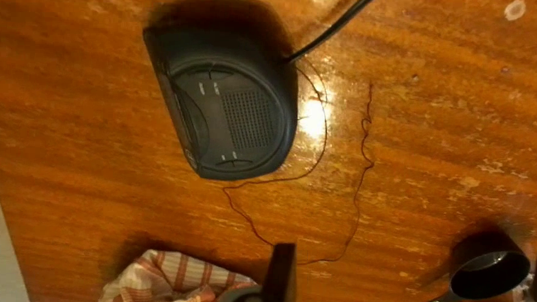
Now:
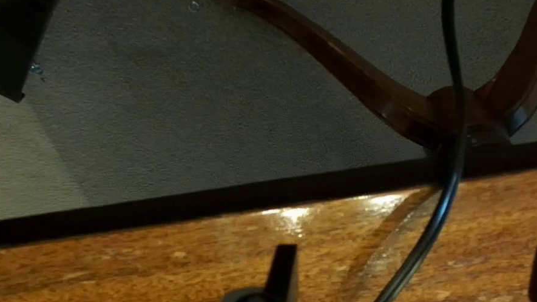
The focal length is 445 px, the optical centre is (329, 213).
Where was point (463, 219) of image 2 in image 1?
out of view
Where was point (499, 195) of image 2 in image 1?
out of view
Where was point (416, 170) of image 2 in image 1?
out of view
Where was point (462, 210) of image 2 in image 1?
out of view
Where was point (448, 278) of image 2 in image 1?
[397, 25]
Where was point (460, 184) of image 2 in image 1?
out of view
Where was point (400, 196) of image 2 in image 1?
out of view
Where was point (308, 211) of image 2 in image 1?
out of view
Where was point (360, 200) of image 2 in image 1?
out of view
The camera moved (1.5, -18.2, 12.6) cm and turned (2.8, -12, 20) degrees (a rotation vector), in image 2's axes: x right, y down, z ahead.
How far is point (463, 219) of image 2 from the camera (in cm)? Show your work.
In image 1: out of view, so can't triangulate
Estimated depth ≈ 19.0 cm
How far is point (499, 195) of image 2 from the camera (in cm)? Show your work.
In image 1: out of view, so can't triangulate
Estimated depth ≈ 18.4 cm
